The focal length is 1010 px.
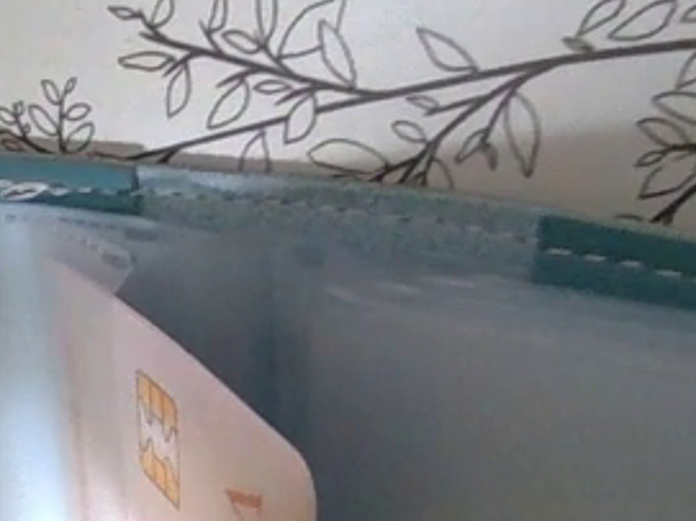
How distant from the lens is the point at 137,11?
10.1cm

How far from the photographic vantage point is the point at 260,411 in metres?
0.104

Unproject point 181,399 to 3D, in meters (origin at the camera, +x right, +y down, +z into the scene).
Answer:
(-0.015, 0.013, 0.091)

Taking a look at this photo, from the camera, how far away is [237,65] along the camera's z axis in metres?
0.099

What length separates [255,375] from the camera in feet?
0.341

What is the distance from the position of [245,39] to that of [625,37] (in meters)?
0.034

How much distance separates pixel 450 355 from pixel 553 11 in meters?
0.031

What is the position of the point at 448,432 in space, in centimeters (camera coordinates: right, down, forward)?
(1.0, 1.7, 9.8)

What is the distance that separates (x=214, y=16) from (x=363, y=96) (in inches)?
0.65

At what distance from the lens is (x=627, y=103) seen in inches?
3.44

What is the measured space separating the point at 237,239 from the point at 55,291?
0.074ft

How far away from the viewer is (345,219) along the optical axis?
0.097 meters

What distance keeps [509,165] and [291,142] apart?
0.021 metres

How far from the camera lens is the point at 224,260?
10.3cm

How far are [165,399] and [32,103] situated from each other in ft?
0.123

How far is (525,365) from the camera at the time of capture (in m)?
0.094

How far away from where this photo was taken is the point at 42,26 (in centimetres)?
10.5

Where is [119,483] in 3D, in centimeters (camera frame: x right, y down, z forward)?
(-2.5, 2.4, 10.5)
